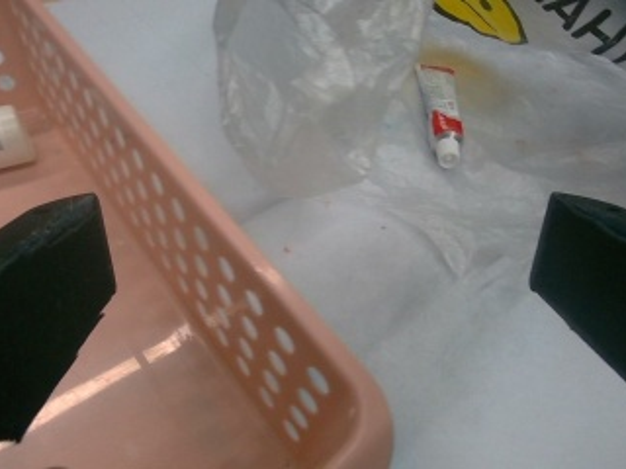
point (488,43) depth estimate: 41 centimetres
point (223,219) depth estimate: 13 centimetres
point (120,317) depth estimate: 19 centimetres
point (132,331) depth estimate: 19 centimetres
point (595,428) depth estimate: 19 centimetres
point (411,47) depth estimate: 16 centimetres
